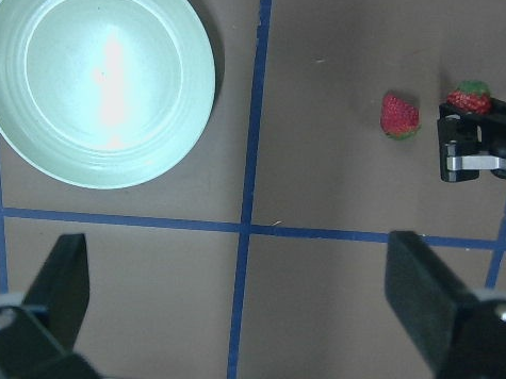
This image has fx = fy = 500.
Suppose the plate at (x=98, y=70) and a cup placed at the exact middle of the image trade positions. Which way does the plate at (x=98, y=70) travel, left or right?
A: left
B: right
B
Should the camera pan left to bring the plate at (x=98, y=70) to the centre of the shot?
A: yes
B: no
A
